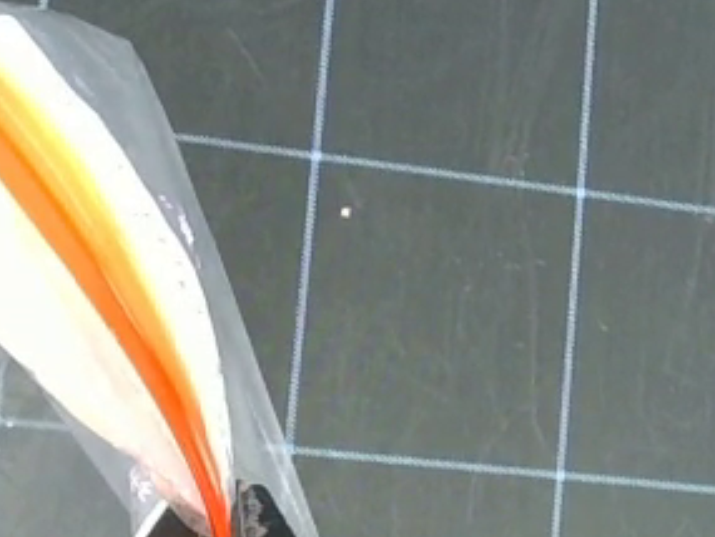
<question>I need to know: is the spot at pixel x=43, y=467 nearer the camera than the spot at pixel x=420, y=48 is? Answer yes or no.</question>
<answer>yes</answer>
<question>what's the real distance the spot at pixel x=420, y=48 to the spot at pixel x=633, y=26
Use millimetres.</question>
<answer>89</answer>
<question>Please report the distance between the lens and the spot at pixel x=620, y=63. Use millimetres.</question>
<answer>412</answer>
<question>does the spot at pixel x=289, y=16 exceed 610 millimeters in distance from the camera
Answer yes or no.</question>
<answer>no</answer>
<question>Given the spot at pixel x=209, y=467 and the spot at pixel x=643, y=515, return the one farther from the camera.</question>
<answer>spot at pixel x=643, y=515</answer>
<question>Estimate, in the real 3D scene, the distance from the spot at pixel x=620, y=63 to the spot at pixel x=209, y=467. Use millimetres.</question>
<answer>337</answer>
